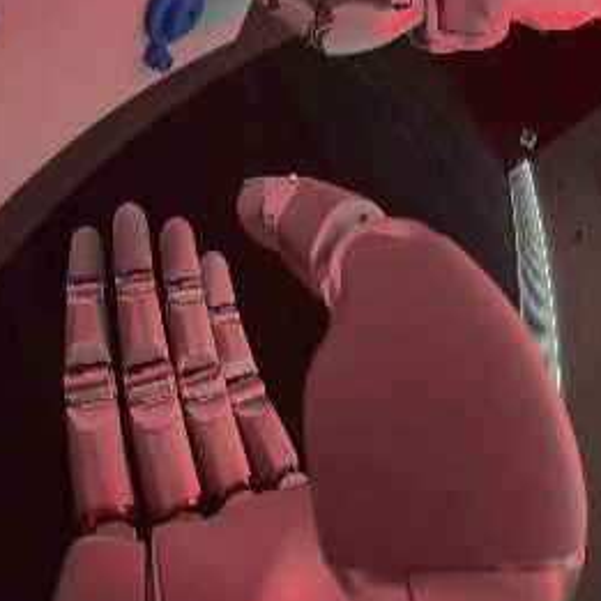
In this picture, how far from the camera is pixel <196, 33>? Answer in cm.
Somewhere near 26.3 centimetres.
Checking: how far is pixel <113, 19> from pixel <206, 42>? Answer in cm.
Straight line: 15.9 centimetres.
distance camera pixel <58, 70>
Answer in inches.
About 5.6 inches.
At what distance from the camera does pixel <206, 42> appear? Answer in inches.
Somewhere near 11.5 inches.
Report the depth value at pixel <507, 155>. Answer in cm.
About 245.5 centimetres from the camera.
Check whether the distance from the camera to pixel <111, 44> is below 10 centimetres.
no
